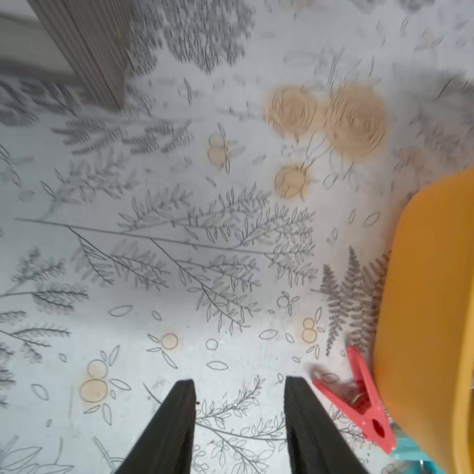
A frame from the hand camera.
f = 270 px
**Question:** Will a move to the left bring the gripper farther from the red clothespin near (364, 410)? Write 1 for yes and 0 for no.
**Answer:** 1

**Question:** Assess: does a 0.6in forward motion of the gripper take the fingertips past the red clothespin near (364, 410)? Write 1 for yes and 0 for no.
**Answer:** 0

